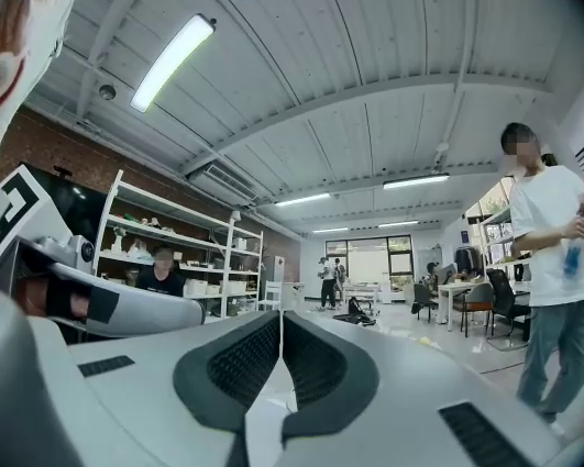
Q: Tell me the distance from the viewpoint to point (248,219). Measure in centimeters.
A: 456.9 centimeters from the camera.
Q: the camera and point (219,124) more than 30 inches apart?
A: yes
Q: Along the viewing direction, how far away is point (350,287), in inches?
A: 152.8 inches.
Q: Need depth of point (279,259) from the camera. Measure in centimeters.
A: The camera is 467.6 centimeters from point (279,259).
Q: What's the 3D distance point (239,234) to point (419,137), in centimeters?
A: About 386.0 centimeters.
